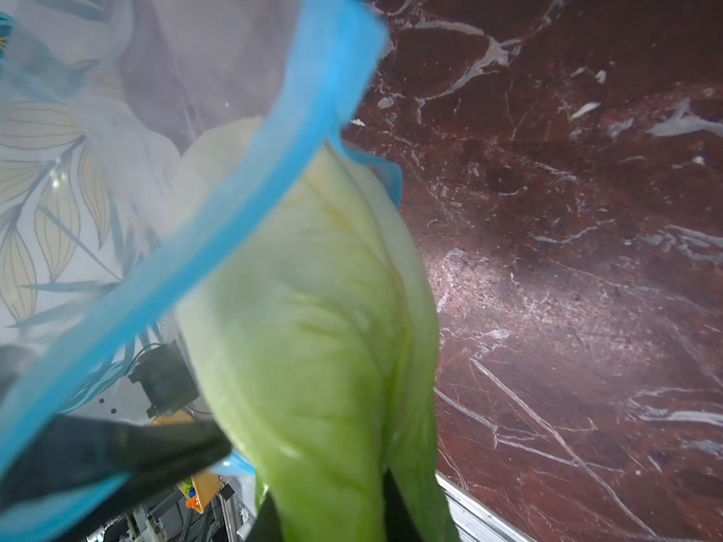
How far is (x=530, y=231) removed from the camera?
0.671 feet

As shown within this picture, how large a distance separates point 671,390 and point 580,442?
0.217 ft

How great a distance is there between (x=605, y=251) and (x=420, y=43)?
0.163 meters

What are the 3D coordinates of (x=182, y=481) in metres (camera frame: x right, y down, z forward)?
(-0.059, 0.064, 0.094)

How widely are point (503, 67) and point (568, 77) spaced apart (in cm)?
3.4

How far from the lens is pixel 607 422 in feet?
0.716

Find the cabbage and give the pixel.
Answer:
(318, 328)

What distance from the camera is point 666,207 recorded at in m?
0.169

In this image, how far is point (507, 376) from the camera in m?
0.246

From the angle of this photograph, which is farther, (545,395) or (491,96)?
(545,395)

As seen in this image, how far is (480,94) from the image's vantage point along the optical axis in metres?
0.195

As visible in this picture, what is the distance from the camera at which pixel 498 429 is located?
10.47 inches

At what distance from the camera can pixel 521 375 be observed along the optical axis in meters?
0.240

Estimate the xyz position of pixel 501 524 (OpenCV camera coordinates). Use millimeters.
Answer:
(27, 47, 64)

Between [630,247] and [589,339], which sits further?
[589,339]

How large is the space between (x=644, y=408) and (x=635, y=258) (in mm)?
90

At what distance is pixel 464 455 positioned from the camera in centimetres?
29.5

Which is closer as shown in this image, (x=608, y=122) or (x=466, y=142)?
(x=608, y=122)
